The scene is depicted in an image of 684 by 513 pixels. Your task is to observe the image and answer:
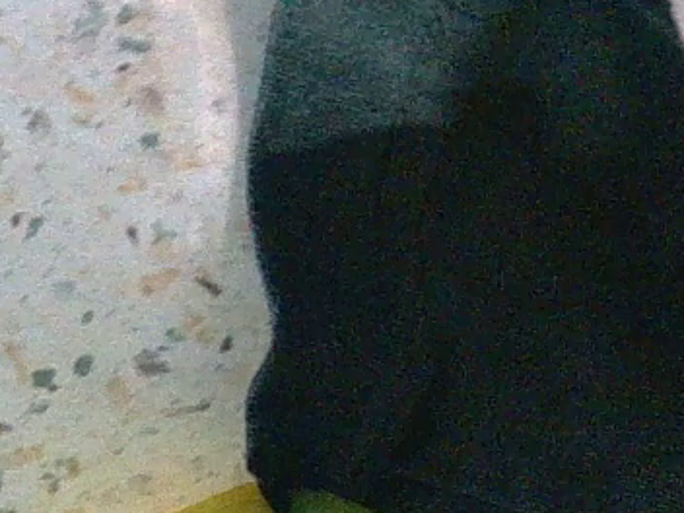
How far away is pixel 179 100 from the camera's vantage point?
0.273 feet

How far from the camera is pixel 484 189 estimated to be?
9.7 cm

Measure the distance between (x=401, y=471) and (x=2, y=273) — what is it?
2.18 inches

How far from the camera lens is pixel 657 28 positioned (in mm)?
100

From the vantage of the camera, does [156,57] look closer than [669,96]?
Yes

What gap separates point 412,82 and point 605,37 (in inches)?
1.04

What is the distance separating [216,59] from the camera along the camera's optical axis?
0.084 metres

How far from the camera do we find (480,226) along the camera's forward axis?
9.8 centimetres

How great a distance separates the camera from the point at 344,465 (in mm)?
96

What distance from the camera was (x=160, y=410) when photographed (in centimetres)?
8.9

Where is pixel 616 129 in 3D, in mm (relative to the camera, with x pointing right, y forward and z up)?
(35, 101, 16)

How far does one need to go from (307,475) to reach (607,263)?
49mm

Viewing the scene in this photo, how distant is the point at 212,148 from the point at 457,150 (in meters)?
0.031

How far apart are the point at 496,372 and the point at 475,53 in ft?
0.135

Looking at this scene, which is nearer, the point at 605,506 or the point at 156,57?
the point at 156,57

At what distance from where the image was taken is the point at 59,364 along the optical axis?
3.32 inches

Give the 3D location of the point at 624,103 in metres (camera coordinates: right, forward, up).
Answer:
(0.036, 0.101, 0.020)

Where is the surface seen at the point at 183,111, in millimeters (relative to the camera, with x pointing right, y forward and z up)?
(-18, 84, 16)

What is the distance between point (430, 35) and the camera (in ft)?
0.300
